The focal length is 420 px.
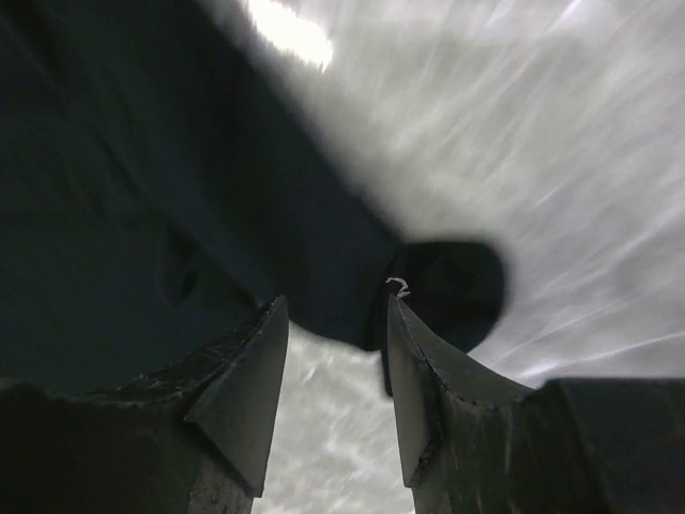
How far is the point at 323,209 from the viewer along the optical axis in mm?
222

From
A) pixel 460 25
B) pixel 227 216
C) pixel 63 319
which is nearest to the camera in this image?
pixel 460 25

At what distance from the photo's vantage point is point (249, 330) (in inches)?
4.34

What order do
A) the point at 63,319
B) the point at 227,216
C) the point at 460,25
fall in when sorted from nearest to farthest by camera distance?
the point at 460,25, the point at 227,216, the point at 63,319

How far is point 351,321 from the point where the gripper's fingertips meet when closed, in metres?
0.092

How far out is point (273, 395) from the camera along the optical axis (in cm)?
12.4

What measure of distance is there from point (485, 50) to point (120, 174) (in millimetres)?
195

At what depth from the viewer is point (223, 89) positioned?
210 mm

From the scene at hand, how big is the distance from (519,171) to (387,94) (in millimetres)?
74

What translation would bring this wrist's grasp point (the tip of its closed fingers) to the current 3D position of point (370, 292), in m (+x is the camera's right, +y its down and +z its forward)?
(0.016, 0.003, 0.083)

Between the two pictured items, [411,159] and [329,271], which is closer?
[411,159]

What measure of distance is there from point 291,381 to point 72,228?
0.508 feet

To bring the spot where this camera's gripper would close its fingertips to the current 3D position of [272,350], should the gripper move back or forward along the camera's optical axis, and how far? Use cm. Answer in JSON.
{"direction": "back", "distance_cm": 2.6}

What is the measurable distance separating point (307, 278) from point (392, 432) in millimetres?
110

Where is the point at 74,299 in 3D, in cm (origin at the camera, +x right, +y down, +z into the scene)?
(-16.9, 2.7, 25.5)

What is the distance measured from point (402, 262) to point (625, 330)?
12.3 cm

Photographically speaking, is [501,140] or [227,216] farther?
[227,216]

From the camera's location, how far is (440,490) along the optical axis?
71 millimetres

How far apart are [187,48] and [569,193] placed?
200 millimetres

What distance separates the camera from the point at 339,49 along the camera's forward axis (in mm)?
199

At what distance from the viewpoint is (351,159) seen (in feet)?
0.699

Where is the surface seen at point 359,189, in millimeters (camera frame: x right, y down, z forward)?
(4, -34, 217)

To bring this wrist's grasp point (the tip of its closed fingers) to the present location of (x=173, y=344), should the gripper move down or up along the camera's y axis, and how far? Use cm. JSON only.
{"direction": "down", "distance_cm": 3.6}

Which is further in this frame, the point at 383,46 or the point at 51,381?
the point at 51,381

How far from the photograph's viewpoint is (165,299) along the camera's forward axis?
0.246m

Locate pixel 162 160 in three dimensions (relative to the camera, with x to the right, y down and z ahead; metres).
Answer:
(-0.098, -0.049, 0.217)

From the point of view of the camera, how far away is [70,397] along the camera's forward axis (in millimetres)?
42
